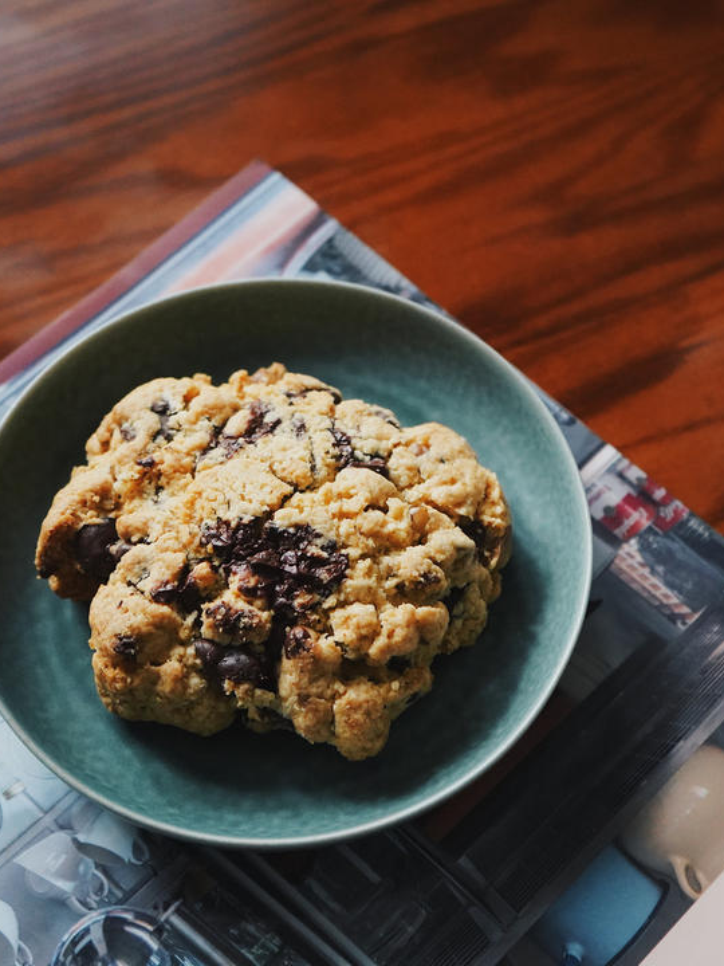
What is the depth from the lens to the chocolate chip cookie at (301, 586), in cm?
31.2
